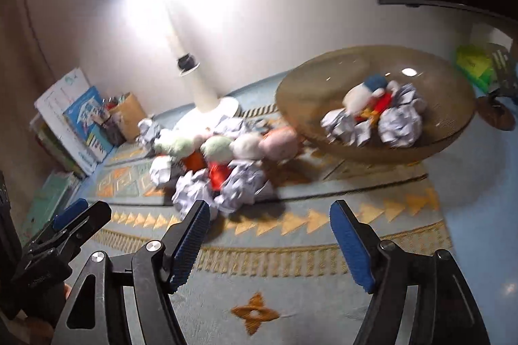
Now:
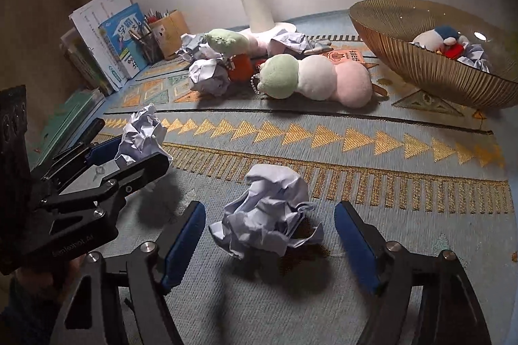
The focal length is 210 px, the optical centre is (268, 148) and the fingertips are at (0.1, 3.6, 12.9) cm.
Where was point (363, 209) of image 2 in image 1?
[300, 280]
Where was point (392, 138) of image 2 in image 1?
[323, 214]
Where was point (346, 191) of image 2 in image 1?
[286, 269]
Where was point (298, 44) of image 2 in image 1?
[238, 132]
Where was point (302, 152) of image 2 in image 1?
[250, 240]
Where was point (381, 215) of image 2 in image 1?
[315, 283]
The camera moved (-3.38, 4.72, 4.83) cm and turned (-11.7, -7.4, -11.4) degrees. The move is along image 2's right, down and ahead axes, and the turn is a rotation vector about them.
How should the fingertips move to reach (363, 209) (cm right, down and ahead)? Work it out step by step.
Match in image 1: (300, 280)
Lens distortion: too large to triangulate
Estimated depth ≈ 12.7 cm
Right of the camera ≈ 6.4 cm
Down from the camera ≈ 4.1 cm
Offset = (right, down, depth) − fingertips = (6.4, 4.1, 12.7) − (0.1, 3.6, 12.9) = (6.3, 0.5, -0.2) cm
Between the fingers? no
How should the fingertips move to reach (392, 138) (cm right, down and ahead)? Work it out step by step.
Match in image 1: (323, 214)
Lens distortion: too large to triangulate
Estimated depth ≈ 15.6 cm
Right of the camera ≈ 10.5 cm
Down from the camera ≈ -0.8 cm
Offset = (right, down, depth) − fingertips = (10.5, -0.8, 15.6) − (0.1, 3.6, 12.9) = (10.4, -4.4, 2.7) cm
Between the fingers? no
